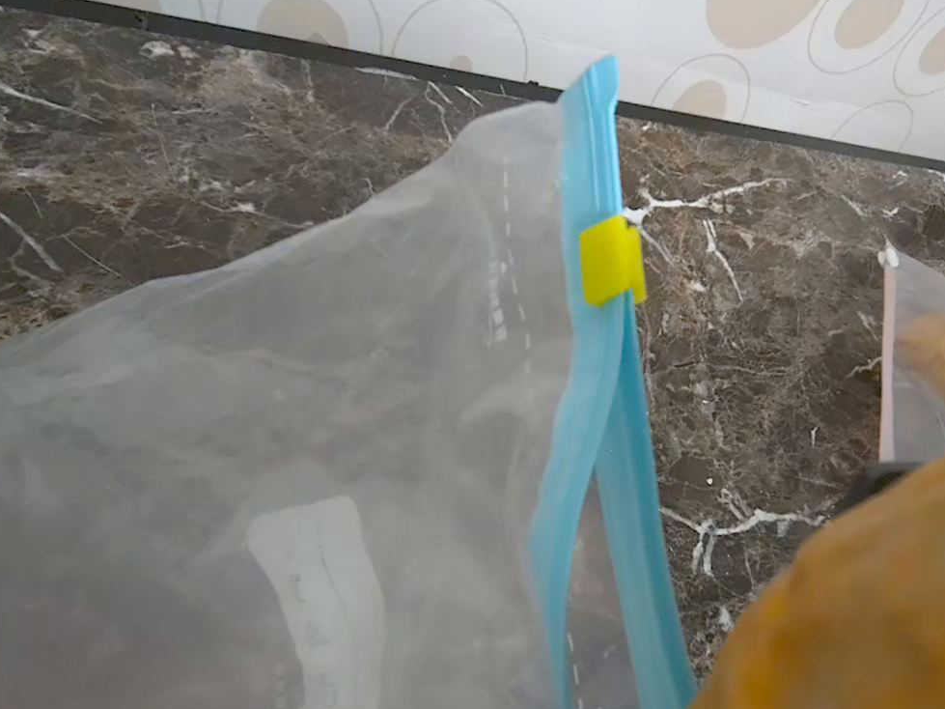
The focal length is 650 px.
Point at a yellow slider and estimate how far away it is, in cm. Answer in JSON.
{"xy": [613, 261], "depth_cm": 12.9}
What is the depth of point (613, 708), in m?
0.319
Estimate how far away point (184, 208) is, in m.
0.338
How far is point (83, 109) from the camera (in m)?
0.339
